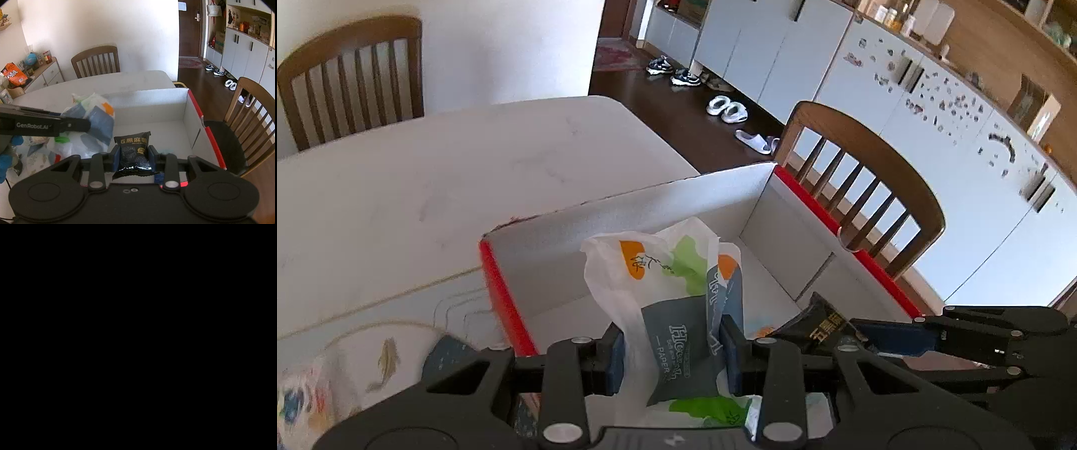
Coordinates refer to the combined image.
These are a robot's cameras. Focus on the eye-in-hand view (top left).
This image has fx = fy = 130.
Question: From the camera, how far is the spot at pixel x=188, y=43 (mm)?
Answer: 2391

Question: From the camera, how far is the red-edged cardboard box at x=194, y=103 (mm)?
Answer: 258

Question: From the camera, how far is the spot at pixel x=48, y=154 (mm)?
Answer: 322

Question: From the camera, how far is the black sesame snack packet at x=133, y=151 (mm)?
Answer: 137

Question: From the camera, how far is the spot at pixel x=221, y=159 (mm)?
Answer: 157

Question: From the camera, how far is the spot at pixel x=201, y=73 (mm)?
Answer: 2084

